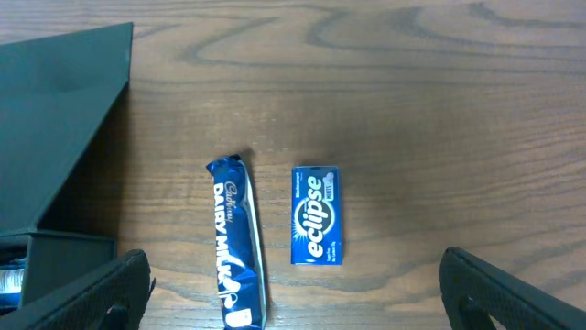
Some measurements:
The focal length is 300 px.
wrist camera vertical offset from the gripper's centerline to the lid
In cm, please.

up by 2.4 cm

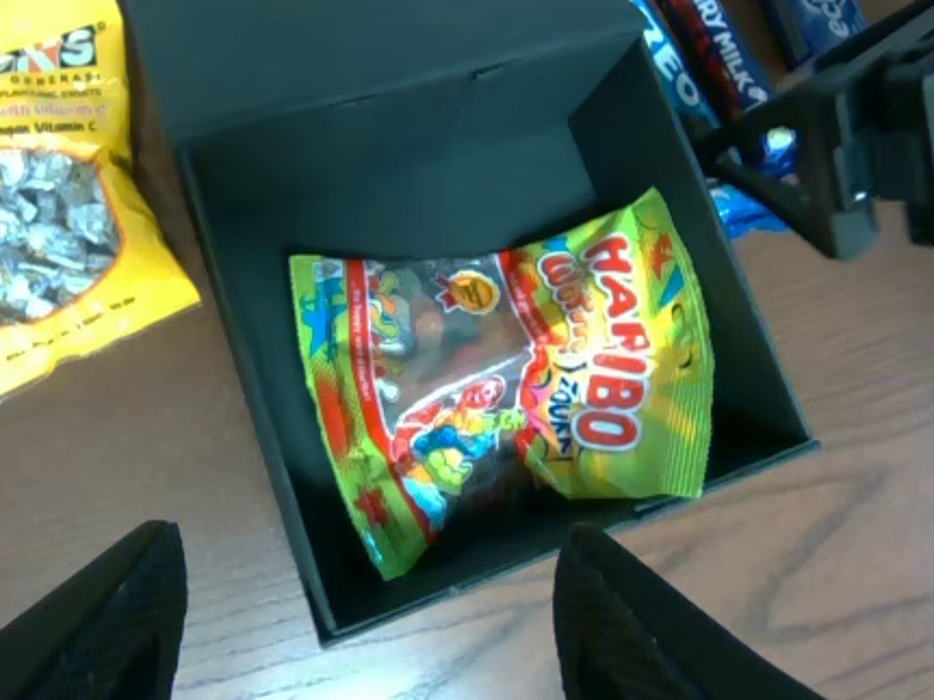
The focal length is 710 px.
wrist camera vertical offset from the gripper's centerline to the yellow packet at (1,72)
In cm, please.

up by 3.4 cm

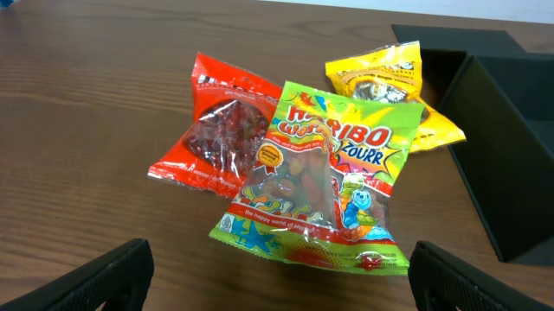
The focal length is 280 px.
wrist camera vertical offset from the gripper's centerline to the yellow packet at (377,77)
In cm, please.

up by 1.3 cm

